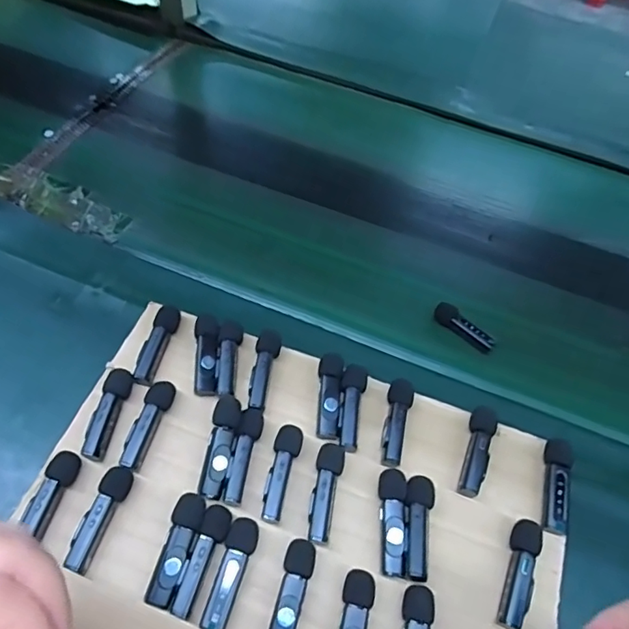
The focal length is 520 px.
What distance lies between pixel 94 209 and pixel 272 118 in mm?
482

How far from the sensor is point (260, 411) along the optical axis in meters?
0.380

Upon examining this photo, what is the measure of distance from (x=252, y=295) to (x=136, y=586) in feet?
0.888

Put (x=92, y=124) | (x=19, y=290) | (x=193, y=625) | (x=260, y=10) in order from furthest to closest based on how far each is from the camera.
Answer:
(x=260, y=10) > (x=92, y=124) > (x=19, y=290) > (x=193, y=625)

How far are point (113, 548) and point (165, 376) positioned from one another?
0.122 meters

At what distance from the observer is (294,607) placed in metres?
0.310

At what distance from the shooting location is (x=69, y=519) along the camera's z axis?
34.5 cm

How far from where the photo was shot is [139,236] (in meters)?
0.548

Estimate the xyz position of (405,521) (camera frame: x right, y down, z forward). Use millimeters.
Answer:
(59, 135, 338)

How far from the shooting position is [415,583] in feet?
1.060

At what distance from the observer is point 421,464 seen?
36.9 centimetres

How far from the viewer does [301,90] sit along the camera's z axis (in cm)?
95.7

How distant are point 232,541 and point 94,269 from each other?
0.305 meters

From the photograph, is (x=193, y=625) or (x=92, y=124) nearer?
(x=193, y=625)

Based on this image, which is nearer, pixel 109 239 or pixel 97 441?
pixel 97 441

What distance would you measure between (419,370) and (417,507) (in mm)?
172

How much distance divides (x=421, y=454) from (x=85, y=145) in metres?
0.523

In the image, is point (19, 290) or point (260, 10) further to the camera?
point (260, 10)

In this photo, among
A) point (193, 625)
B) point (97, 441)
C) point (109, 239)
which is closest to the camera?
point (193, 625)

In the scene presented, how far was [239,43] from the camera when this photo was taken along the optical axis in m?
0.759

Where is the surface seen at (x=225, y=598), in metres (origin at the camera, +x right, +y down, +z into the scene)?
(-0.054, 0.171, 0.312)

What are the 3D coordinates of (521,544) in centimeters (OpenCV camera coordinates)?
(13.7, 15.2, 34.2)

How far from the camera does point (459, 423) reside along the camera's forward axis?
0.389m
